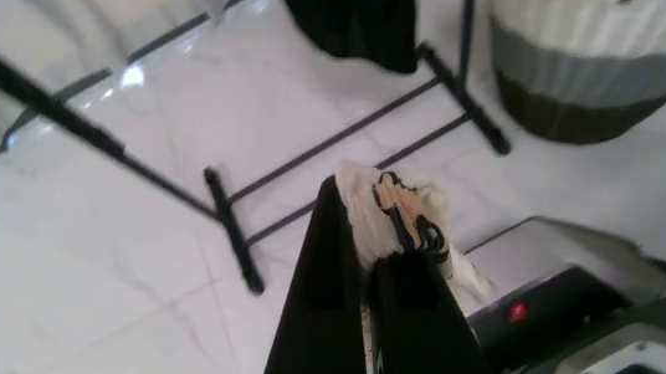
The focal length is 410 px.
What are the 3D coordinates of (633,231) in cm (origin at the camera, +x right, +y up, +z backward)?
(64.2, -9.6, -87.6)

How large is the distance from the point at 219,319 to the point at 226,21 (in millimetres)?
1010

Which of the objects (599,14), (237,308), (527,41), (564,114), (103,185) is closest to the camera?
(599,14)

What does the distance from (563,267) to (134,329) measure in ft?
3.268

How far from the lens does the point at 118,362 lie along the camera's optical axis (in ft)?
3.289

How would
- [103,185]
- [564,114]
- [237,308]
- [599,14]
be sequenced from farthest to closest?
[103,185]
[237,308]
[564,114]
[599,14]

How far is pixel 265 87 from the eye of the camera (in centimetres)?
125.7

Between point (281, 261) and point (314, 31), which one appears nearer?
point (314, 31)

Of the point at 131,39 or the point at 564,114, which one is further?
the point at 131,39

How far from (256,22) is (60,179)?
84.5 cm

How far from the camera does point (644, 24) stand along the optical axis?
0.620 m

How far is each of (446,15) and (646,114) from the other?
0.586 m

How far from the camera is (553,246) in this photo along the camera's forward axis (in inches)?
26.19

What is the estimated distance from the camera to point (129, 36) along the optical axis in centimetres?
137.5

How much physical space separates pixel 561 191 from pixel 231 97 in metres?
0.956

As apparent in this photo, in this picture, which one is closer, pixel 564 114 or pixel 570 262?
pixel 570 262

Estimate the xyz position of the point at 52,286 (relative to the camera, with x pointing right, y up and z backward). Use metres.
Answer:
(-0.822, -0.292, -1.140)

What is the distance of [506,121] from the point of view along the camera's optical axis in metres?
1.031

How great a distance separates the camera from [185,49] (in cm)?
140.8

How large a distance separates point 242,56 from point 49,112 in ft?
2.771

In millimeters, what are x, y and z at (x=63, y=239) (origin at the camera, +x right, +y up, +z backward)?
(-829, -161, -1203)

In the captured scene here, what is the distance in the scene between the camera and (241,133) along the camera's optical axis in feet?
3.967

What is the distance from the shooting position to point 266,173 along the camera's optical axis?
1.131 m
